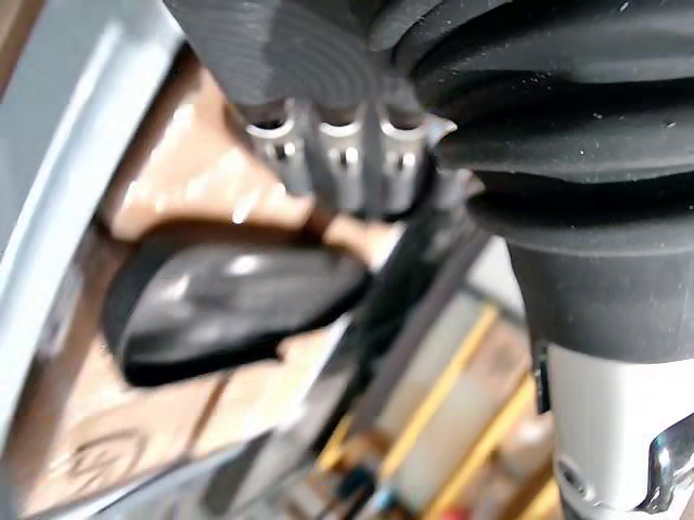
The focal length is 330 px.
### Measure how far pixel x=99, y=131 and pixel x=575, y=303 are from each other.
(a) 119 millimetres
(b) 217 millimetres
(b) 217 millimetres

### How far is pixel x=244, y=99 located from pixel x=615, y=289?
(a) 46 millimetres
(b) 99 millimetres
(b) 99 millimetres

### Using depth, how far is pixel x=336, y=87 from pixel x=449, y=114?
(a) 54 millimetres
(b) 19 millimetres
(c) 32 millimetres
(c) 32 millimetres

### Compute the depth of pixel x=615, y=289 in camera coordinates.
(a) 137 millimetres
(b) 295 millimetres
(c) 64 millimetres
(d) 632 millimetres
(c) 64 millimetres

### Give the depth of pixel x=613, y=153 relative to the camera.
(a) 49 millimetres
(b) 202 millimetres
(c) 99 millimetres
(a) 49 millimetres

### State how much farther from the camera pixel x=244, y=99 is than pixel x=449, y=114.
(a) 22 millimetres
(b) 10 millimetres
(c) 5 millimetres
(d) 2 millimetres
(a) 22 millimetres

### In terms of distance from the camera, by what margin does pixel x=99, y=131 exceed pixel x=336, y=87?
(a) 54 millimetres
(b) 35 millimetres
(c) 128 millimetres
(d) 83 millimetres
(d) 83 millimetres

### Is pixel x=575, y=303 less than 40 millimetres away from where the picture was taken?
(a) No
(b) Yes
(a) No

